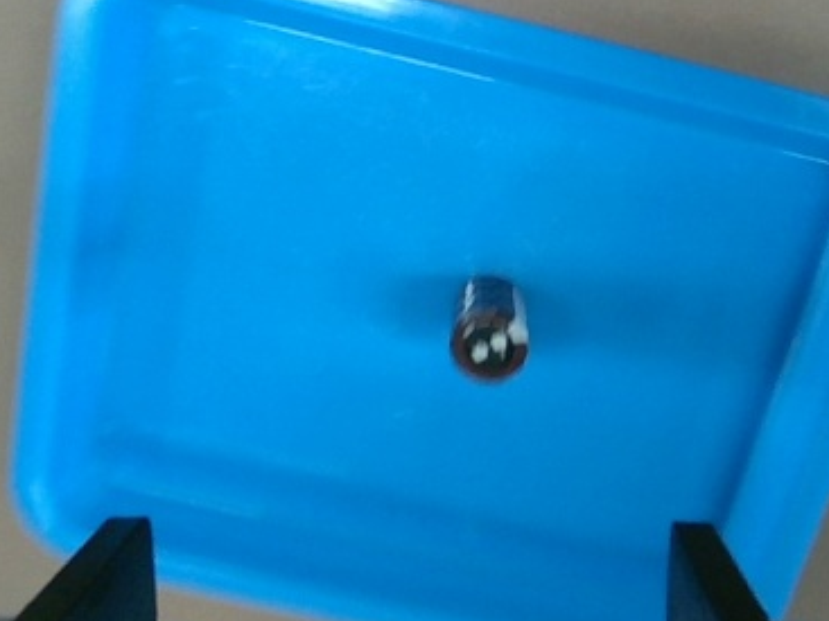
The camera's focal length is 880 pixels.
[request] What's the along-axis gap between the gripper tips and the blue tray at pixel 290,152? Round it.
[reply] 20cm
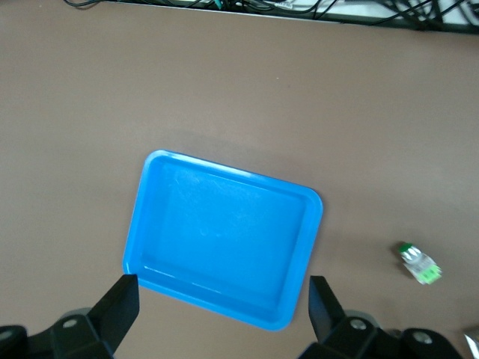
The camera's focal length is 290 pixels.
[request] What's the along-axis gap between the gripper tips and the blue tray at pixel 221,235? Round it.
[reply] 38cm
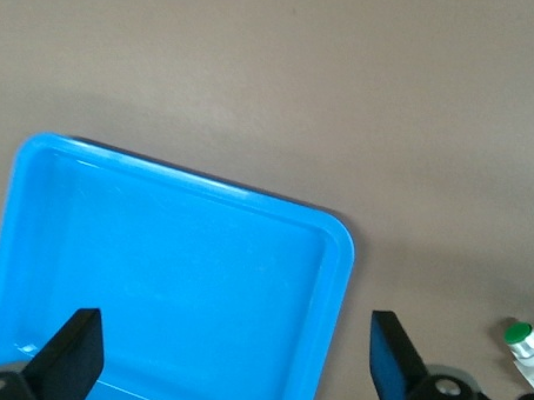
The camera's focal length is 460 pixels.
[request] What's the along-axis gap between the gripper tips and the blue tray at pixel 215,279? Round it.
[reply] 27cm
